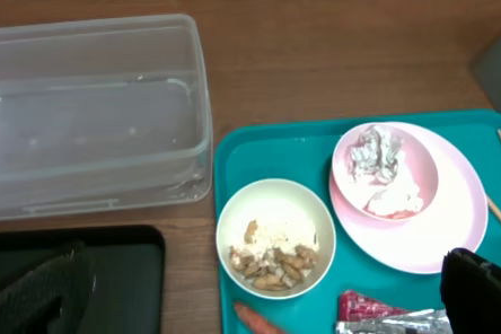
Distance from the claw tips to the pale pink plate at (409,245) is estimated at 365 mm.
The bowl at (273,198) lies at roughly 407 mm from the camera.
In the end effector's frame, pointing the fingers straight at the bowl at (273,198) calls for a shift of 5 mm to the right and 172 mm down.
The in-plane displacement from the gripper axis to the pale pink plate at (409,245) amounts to 158 mm to the right and 223 mm down.
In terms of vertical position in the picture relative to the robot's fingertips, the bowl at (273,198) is further up.
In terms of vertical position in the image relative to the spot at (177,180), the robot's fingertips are further down.
